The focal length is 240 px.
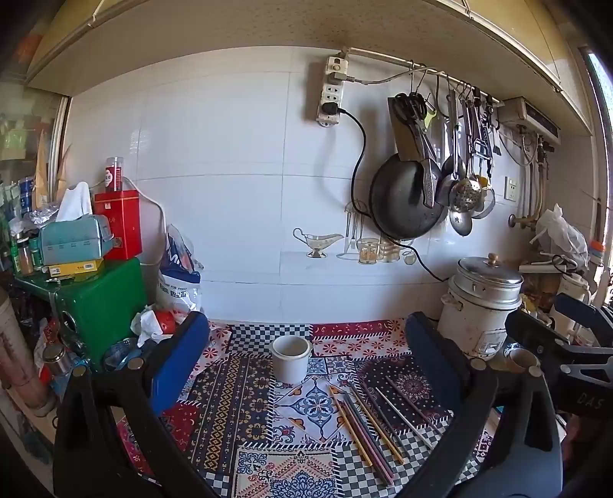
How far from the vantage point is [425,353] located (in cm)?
8.7

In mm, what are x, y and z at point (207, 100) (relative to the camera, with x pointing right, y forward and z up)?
(-270, 508, 396)

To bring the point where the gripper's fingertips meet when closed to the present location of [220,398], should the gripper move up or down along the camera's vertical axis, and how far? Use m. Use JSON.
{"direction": "down", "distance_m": 0.303}

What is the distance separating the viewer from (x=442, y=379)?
0.070 meters

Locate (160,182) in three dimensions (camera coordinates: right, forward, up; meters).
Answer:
(-0.410, 0.552, 0.181)

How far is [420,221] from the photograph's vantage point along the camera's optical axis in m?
0.576

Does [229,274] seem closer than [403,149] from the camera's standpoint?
No

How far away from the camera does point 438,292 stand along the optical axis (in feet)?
2.319

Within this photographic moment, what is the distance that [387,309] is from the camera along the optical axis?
70.3cm

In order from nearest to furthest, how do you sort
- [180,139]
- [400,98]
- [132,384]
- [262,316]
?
[132,384], [400,98], [180,139], [262,316]

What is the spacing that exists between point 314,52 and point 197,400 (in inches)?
36.51

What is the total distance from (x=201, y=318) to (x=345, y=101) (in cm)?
62.4

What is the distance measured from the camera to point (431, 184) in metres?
0.502

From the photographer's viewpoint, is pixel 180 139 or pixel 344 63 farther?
pixel 180 139

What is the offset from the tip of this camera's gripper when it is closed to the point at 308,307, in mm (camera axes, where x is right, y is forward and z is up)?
(5, 547, -143)

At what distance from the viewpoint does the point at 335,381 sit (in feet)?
1.665

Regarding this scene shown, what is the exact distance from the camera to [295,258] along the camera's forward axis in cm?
63.8

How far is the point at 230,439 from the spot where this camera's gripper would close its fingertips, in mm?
407

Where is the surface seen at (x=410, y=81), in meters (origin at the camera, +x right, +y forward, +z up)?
(0.308, 0.527, 0.493)

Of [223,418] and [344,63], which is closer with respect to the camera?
[223,418]

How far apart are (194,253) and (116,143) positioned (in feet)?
1.481

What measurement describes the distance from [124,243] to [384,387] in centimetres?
77.0

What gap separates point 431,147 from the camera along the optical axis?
46.8cm

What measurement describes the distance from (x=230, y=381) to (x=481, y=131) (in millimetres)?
964

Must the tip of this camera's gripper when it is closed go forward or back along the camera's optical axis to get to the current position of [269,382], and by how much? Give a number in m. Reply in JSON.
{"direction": "forward", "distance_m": 0.360}

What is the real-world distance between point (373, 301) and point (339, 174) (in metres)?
0.387

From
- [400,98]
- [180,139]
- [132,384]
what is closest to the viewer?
[132,384]
